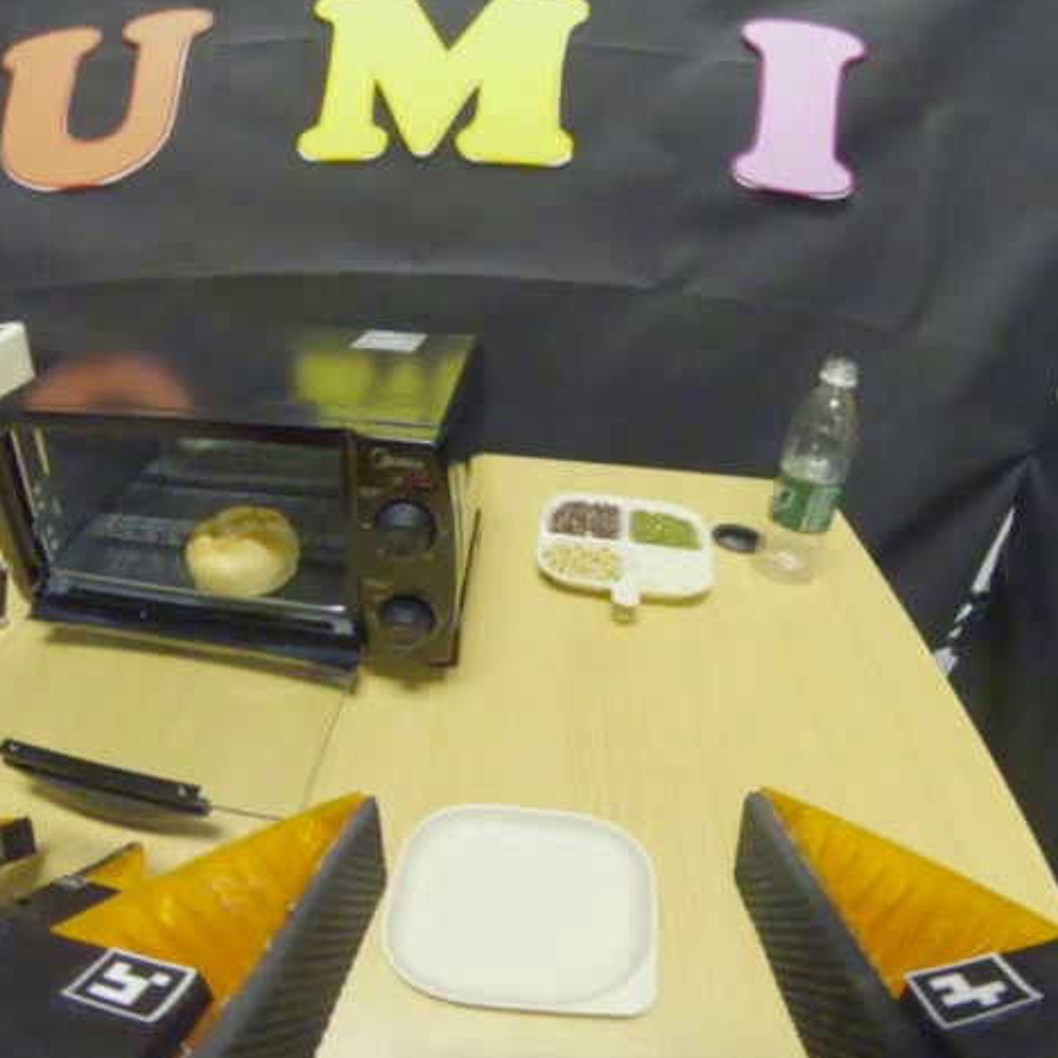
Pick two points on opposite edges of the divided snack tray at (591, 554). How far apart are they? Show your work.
Actual size ~ 15.8 cm
Edges: (537, 538), (714, 565)
Size in the image = sqrt((714 - 537)**2 + (565 - 538)**2) = 179 px
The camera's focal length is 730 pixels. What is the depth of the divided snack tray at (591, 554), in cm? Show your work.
Distance from the camera = focal length * actual size / size in the image = 730 * 15.8 / 179 = 64.4 cm
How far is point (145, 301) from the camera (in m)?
0.831
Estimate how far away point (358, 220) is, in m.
0.838
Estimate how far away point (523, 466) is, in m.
0.805
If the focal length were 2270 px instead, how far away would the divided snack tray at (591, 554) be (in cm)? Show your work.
Distance from the camera = focal length * actual size / size in the image = 2270 * 15.8 / 179 = 200.4 cm
